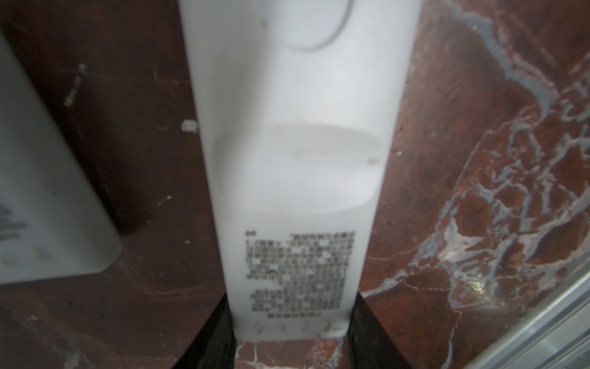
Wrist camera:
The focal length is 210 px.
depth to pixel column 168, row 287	0.09 meters
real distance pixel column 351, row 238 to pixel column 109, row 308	0.12 meters
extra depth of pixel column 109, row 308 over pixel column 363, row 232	0.04 meters
